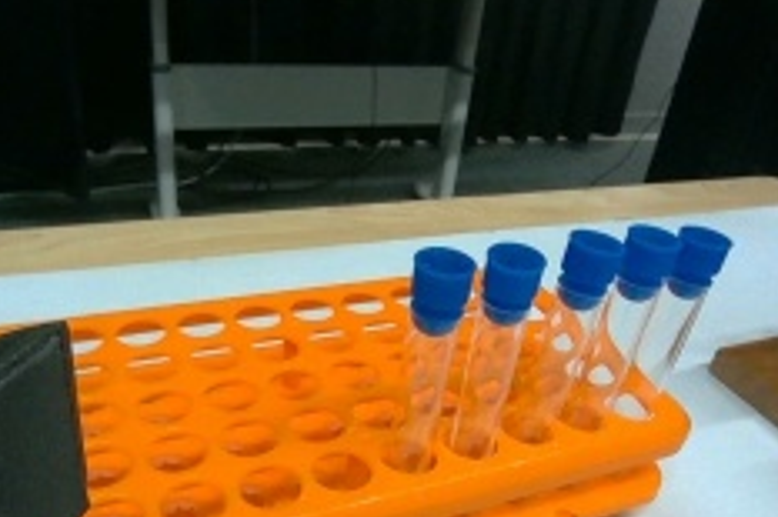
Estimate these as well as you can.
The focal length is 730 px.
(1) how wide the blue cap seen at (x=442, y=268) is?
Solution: about 1.6 cm
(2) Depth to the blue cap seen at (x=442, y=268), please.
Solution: about 19.4 cm
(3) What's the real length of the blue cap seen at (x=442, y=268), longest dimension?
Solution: about 2.3 cm
